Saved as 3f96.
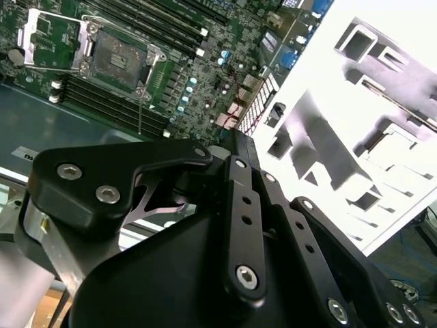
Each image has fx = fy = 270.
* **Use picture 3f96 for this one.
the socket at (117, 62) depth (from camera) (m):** 0.33
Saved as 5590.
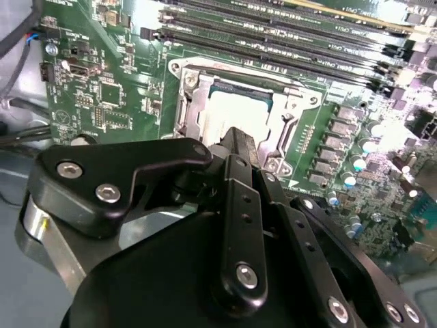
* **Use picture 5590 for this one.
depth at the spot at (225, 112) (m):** 0.18
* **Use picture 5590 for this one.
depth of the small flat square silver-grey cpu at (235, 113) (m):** 0.18
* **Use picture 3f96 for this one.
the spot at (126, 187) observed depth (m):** 0.08
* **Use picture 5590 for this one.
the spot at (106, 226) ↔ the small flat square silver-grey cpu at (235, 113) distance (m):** 0.13
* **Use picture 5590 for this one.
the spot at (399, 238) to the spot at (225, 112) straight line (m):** 0.17
